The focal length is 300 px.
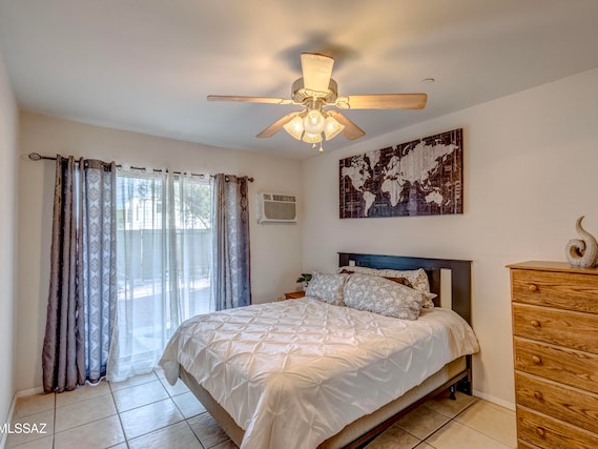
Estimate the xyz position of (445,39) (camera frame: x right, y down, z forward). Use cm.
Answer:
(81, -103, 170)

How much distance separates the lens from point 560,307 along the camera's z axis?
180 centimetres

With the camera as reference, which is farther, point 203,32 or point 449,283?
point 449,283

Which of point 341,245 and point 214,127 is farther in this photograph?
point 341,245

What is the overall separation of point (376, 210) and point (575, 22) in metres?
2.09

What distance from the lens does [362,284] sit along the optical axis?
2841 mm

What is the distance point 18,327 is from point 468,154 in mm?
4202

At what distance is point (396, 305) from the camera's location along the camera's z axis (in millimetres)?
2496

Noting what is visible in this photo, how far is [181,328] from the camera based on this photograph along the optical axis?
2.43 metres

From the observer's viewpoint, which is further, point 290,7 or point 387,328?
point 387,328

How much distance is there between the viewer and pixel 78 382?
271cm

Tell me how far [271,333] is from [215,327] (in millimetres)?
449

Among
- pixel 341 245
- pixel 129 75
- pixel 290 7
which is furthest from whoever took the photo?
pixel 341 245

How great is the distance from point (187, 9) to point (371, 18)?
90 cm

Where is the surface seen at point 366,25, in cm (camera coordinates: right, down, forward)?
(34, -102, 155)

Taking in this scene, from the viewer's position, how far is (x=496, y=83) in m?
2.25

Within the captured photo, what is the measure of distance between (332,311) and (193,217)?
1.89 meters

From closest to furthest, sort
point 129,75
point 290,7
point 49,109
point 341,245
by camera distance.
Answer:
point 290,7
point 129,75
point 49,109
point 341,245

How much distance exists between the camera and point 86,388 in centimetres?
271

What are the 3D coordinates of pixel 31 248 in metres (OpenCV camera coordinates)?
(-2.37, 0.21, 2.60)

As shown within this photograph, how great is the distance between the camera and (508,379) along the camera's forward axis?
2.46m

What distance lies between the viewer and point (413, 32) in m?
1.62

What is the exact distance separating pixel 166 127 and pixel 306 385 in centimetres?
271
